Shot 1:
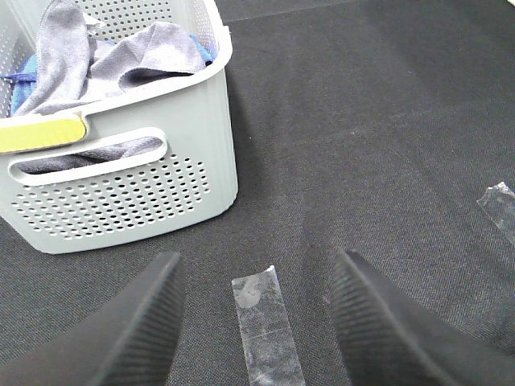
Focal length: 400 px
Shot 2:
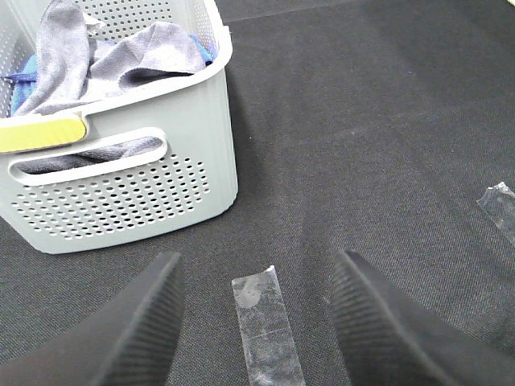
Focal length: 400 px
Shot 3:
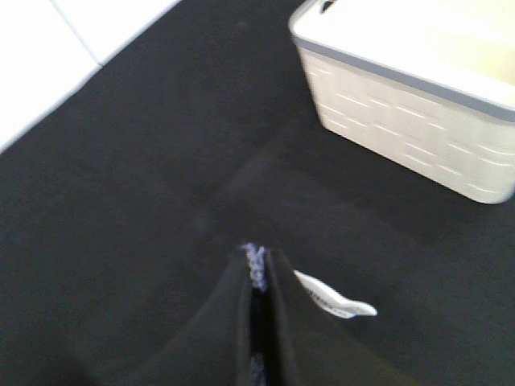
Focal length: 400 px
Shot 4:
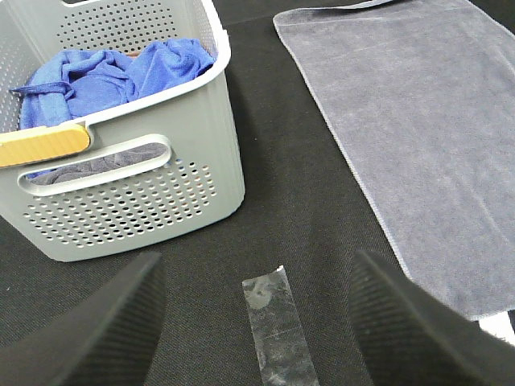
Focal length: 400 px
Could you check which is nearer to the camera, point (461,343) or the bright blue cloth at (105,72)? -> Point (461,343)
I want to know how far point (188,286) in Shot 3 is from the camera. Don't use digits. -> Twenty-four inches
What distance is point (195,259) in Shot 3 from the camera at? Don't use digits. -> Twenty-five inches
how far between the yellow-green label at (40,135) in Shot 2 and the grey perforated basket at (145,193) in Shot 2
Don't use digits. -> Four inches
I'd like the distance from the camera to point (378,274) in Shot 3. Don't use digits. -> Twenty-one inches
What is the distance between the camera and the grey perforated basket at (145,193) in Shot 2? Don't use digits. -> Fourteen inches
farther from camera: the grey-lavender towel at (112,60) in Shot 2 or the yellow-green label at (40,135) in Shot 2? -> The grey-lavender towel
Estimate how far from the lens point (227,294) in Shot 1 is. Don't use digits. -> Fifteen inches
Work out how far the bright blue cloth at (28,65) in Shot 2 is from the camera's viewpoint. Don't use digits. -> Nineteen inches
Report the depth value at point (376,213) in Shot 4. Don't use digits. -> Seventeen inches
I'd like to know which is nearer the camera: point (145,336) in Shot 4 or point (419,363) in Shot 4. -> Point (419,363) in Shot 4
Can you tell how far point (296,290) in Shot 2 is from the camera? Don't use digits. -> Fifteen inches
